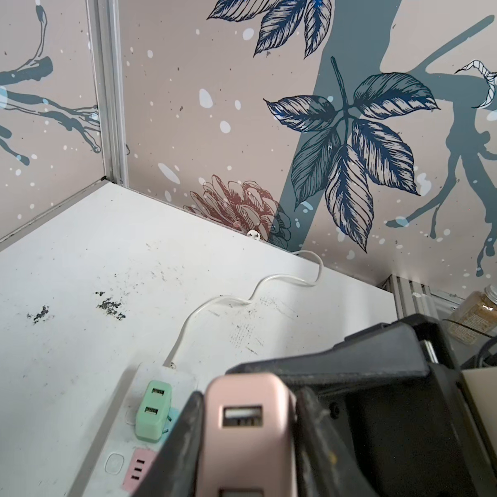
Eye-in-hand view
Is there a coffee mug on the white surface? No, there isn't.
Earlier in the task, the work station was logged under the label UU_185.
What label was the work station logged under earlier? The work station was logged under the label UU_185.
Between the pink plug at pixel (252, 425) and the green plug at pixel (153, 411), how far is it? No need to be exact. 0.25 meters.
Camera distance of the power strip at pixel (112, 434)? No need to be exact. 0.30 meters.
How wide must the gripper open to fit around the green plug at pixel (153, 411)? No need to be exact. 0.03 meters.
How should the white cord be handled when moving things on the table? Gently, without pulling or snagging it.
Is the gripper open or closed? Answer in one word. Closed
